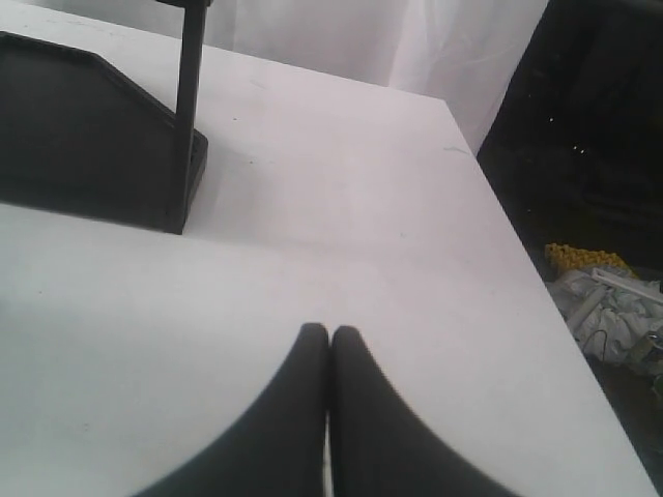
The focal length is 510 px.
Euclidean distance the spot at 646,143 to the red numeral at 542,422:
Red numeral not found.
can see the table:
1.
